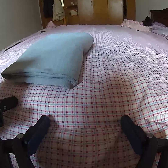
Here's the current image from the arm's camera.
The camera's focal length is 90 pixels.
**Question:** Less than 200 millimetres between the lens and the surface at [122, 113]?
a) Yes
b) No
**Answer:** a

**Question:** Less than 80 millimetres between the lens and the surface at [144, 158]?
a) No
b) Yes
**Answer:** b

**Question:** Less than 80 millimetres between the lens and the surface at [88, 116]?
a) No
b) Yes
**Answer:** a

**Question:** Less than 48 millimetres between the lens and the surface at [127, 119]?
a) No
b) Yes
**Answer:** a

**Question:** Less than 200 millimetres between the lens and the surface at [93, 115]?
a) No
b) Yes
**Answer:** b

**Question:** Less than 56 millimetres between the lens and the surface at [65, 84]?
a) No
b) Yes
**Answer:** a

